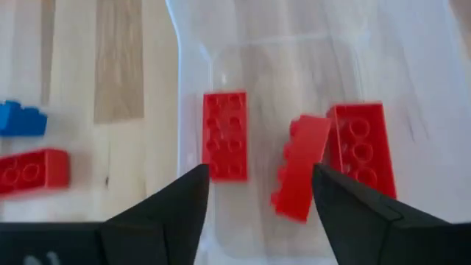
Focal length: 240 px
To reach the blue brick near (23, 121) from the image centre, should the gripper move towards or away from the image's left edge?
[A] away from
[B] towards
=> B
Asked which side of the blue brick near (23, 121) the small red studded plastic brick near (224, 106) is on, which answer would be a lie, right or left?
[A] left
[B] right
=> A
